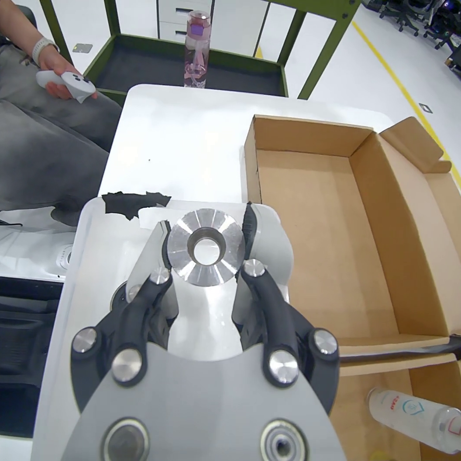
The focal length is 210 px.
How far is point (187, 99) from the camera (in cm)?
41.5
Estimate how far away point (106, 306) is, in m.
0.25
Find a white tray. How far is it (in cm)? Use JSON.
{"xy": [86, 245], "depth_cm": 19.8}
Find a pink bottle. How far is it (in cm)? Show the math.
Position in the image: (197, 47)
Endpoints: (185, 48), (209, 50)
Size in the image = √((209 - 185)² + (50 - 48)²) = 24 px
True size ≈ 7.2 cm
Distance = focal length · true size / size in the image = 210 · 7.2 / 24 = 63.0 cm
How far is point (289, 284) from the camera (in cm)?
28.1
